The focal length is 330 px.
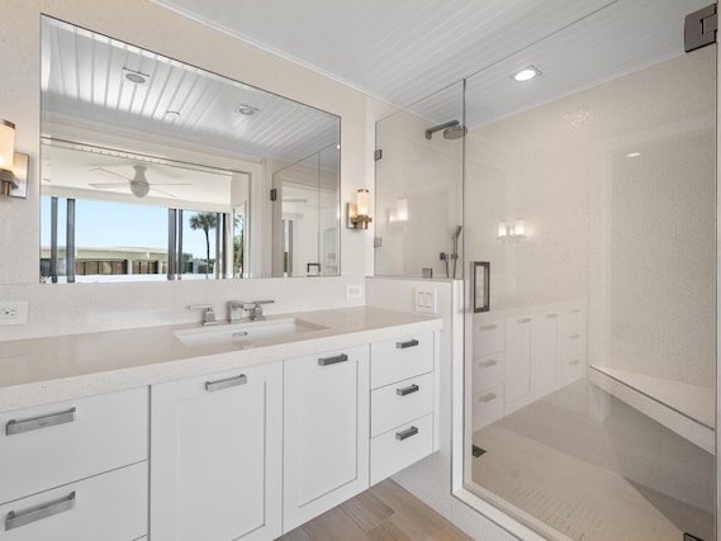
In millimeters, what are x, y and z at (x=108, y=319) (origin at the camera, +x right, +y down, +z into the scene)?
(-1069, 208, 1390)

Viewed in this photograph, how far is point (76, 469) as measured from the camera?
833 mm

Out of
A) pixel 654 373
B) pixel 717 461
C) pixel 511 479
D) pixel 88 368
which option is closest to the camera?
pixel 88 368

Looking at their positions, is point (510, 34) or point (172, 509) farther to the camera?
point (510, 34)

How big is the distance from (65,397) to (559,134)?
2014mm

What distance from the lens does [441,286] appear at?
177cm

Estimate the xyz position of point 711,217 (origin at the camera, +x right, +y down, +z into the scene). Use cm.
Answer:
(114, -17, 111)

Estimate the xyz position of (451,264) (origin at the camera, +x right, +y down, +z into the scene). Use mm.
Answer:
(504, -36, 1868)

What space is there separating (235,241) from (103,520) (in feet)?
3.97

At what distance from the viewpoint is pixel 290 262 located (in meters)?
1.96

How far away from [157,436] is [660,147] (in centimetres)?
193

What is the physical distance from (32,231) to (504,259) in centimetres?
203

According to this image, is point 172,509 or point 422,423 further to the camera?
point 422,423

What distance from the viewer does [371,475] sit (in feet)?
4.84

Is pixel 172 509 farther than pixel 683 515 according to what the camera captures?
No

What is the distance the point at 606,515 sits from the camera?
136 centimetres

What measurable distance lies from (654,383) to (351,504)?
1.50 m

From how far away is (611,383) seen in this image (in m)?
1.40

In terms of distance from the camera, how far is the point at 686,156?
117cm

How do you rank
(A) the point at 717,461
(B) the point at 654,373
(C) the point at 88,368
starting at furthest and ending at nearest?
1. (B) the point at 654,373
2. (A) the point at 717,461
3. (C) the point at 88,368

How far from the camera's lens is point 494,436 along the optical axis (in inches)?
67.8

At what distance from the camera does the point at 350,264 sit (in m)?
2.23

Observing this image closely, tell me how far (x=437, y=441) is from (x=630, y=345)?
0.99m
